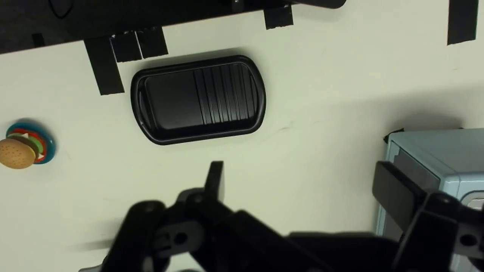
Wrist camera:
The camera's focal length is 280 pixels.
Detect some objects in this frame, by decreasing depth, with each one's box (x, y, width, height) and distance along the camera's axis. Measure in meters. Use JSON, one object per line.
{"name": "blue plate", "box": [6, 122, 50, 42], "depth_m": 0.587}
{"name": "black rectangular tray", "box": [131, 56, 135, 89], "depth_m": 0.543}
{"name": "toy hamburger", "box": [0, 122, 55, 47], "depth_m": 0.541}
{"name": "light blue toaster oven", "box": [376, 128, 108, 144], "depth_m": 0.435}

